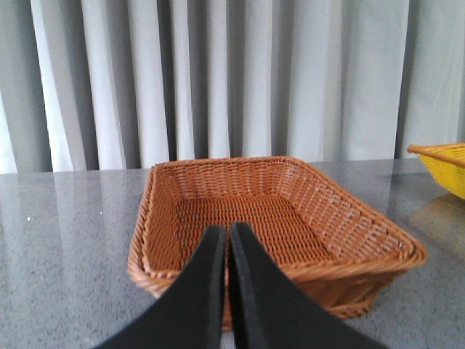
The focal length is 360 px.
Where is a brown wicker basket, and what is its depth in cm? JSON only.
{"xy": [341, 219], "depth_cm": 40.1}
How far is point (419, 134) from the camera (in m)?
0.81
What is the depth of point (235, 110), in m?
0.79
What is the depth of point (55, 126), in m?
0.72
